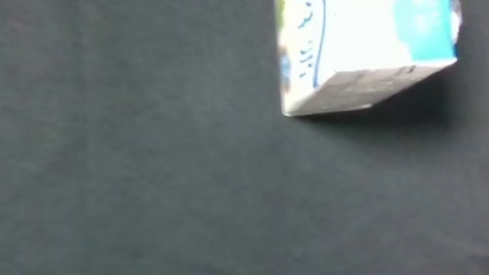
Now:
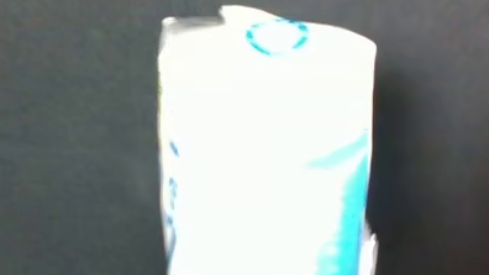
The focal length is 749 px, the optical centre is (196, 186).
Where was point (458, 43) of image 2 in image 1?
out of view
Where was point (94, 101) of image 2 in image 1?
[240, 42]
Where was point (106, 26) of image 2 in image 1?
out of view
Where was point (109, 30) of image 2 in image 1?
out of view
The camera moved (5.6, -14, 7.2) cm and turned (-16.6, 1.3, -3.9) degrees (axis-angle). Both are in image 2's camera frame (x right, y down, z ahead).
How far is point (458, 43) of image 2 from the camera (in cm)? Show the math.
In image 1: out of view, so can't triangulate
Estimated depth ≈ 25.3 cm
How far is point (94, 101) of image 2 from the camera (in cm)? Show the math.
In image 1: (240, 42)
Lens distortion: small
Corrected for the turn = (240, 42) rotated by (16.6, -1.3, 3.9) degrees = (245, -200)
Parallax in y = -200 - 101 = -301 px
Pixels from centre = -200 - 186 = -386 px
Depth = (focal length · move down - pixels from centre · move ahead) / parallax = (749 · (-14) - (-386) · 7.2) / (-301) = (-10486 - (-2779.2)) / (-301) = -7706.8 / (-301) = 25.6 cm
